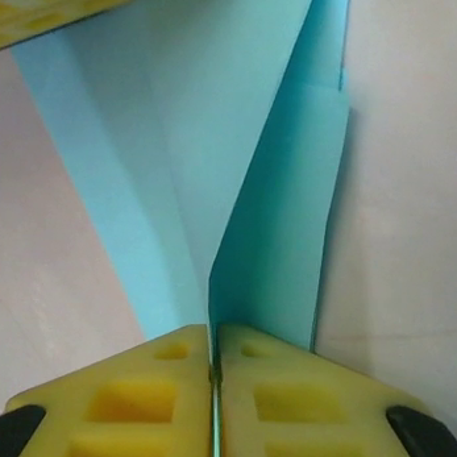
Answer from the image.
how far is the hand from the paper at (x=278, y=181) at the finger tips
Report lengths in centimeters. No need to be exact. I estimate 3 cm.
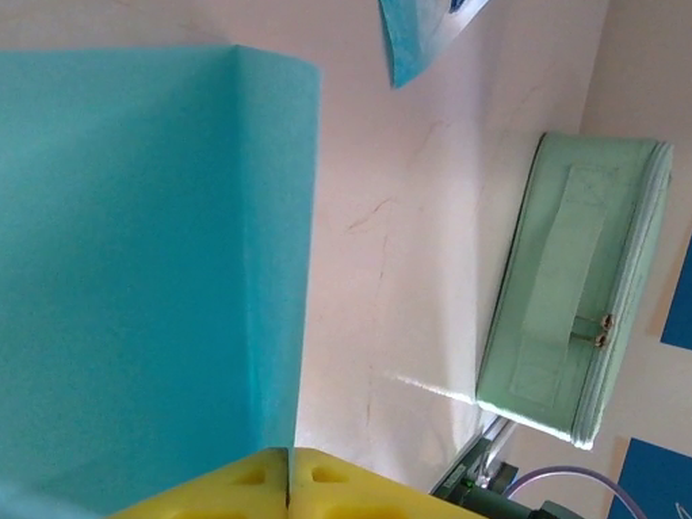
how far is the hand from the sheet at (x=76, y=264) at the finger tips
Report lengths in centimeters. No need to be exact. I estimate 7 cm.
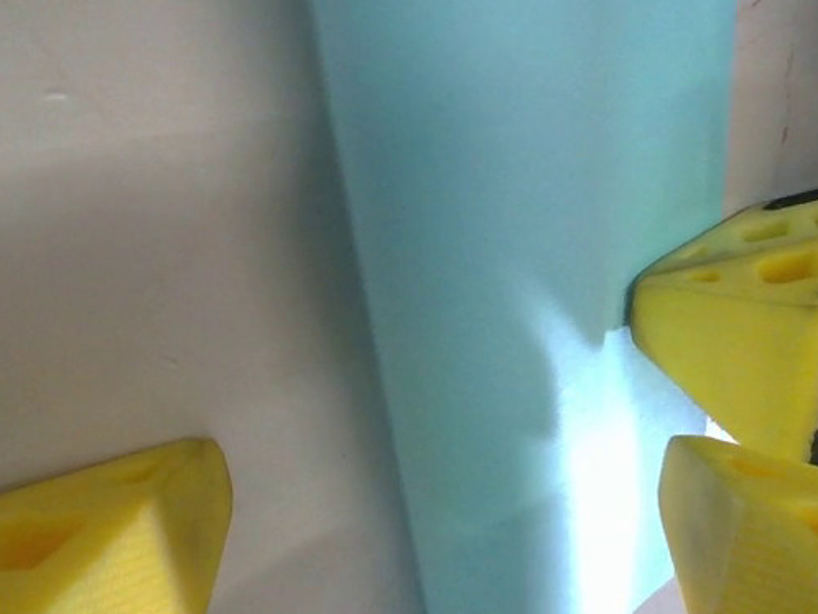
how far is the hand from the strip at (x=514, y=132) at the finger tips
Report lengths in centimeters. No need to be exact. I estimate 5 cm.
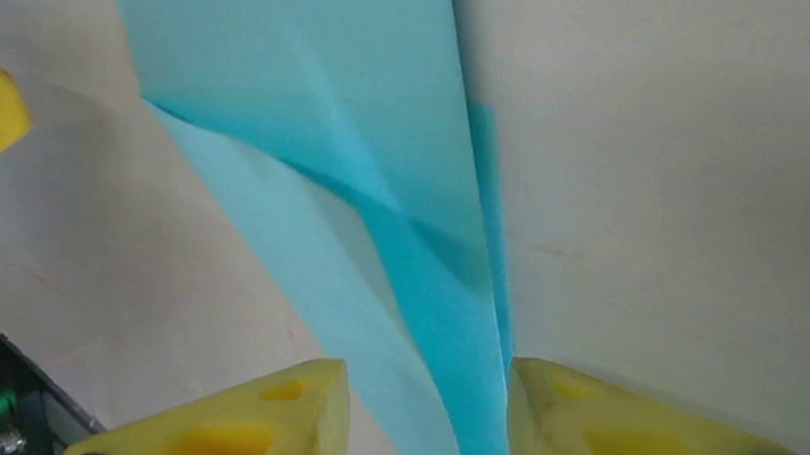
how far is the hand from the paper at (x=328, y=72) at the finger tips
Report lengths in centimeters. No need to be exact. I estimate 6 cm.
